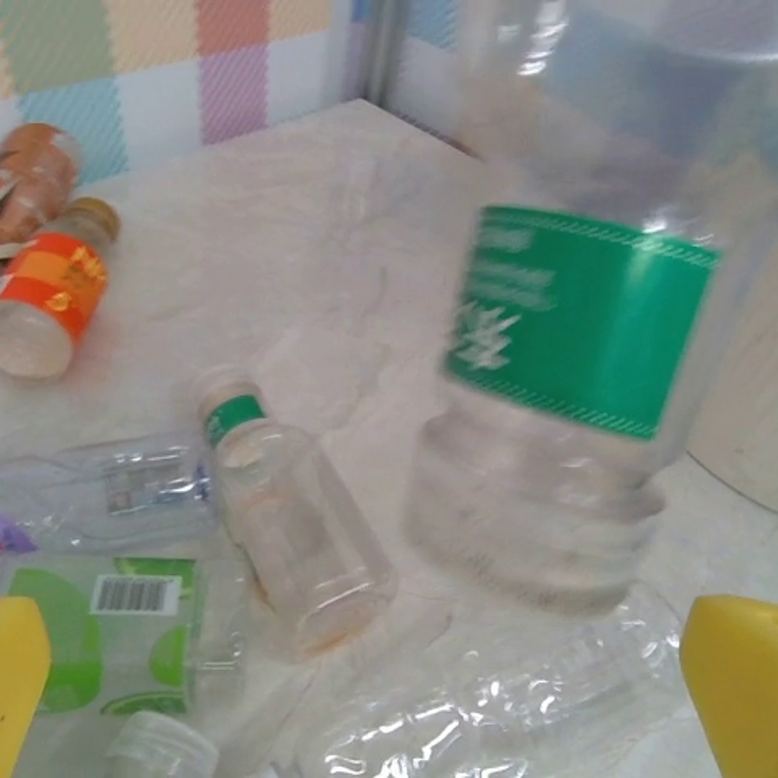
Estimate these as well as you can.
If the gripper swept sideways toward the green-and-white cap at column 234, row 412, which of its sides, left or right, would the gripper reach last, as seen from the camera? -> left
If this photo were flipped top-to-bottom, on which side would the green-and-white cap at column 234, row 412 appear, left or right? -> left
